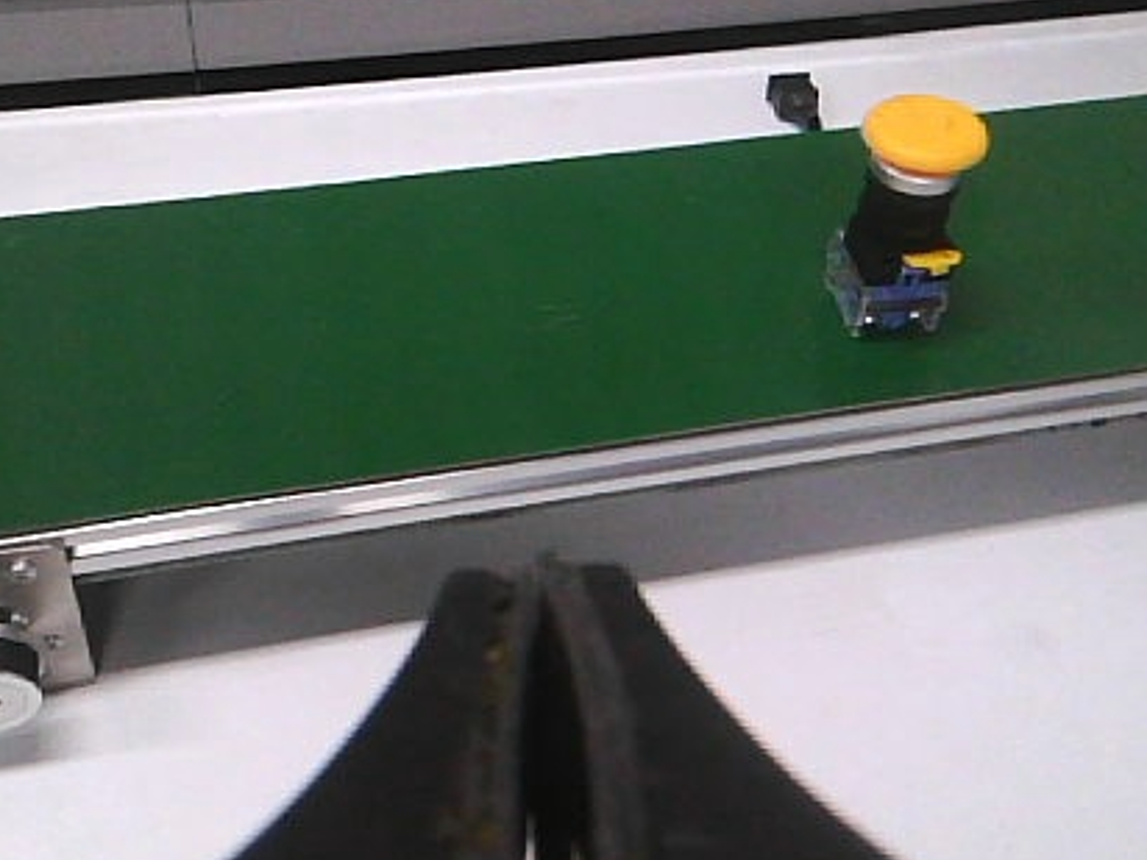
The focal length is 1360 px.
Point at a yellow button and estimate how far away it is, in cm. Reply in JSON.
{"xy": [931, 134], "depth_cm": 41.8}
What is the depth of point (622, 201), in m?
0.508
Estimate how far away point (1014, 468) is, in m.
0.508
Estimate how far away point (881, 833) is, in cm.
40.2
